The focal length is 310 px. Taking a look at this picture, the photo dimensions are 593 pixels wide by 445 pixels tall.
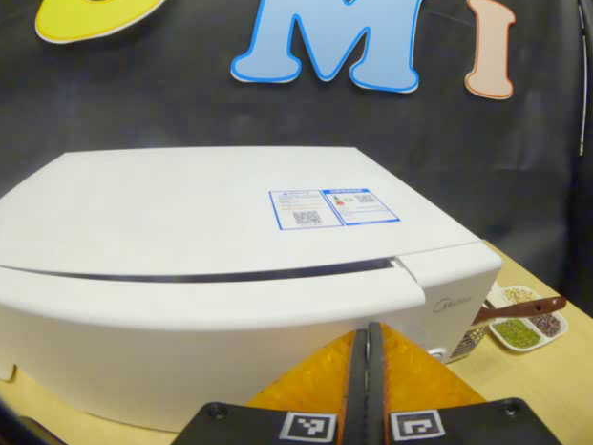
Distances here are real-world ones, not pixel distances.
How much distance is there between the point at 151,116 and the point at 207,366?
44.0 centimetres

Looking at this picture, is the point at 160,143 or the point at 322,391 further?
the point at 160,143

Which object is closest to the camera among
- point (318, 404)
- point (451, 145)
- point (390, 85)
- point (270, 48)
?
point (318, 404)

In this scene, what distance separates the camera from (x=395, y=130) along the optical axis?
55.6cm

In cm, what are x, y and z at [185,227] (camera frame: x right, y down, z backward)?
(-7.7, 0.5, -20.3)

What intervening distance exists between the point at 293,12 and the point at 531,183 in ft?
2.476

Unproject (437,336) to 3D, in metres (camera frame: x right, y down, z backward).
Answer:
(0.105, 0.106, -0.208)

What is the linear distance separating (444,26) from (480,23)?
12.1 cm

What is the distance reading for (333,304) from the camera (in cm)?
14.7

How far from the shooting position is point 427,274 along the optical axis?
167 mm

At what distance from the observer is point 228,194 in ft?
0.827

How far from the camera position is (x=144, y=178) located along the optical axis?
10.84 inches

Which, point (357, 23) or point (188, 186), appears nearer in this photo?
point (188, 186)

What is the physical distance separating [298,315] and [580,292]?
996 millimetres

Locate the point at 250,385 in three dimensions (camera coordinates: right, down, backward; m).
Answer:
(-0.035, 0.117, -0.168)

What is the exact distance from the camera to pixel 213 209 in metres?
0.228

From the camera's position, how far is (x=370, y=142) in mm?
560

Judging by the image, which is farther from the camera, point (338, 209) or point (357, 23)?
point (357, 23)

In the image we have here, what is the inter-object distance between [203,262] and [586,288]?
3.358 ft

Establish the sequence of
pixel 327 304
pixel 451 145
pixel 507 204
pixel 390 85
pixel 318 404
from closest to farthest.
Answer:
pixel 318 404, pixel 327 304, pixel 390 85, pixel 451 145, pixel 507 204

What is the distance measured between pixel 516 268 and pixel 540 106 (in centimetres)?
50.4

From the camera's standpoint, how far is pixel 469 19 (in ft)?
1.494

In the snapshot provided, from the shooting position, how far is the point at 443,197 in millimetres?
645
